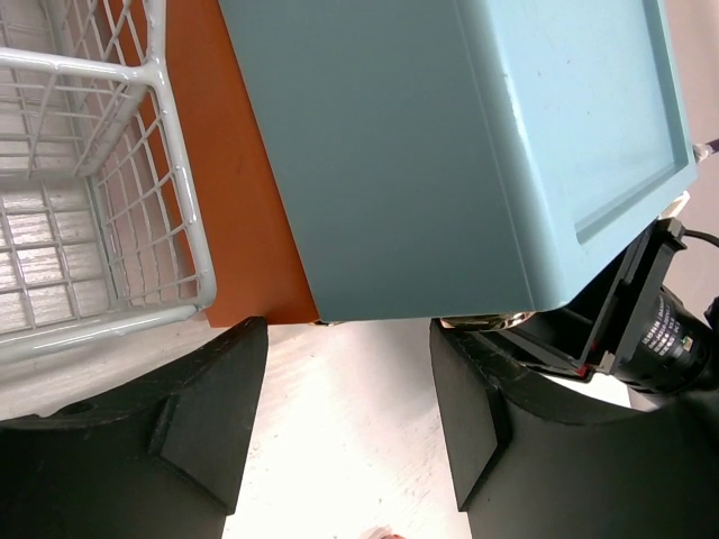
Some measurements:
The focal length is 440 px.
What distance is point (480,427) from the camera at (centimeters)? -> 8.2 centimeters or so.
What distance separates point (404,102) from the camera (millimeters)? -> Depth: 85 millimeters.
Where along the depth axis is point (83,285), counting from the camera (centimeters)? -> It's about 15.6 centimeters away.
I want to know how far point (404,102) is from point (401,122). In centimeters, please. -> Around 0.4 centimeters.
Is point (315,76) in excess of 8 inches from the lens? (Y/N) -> N
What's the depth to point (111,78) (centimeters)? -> Depth: 10.3 centimeters.
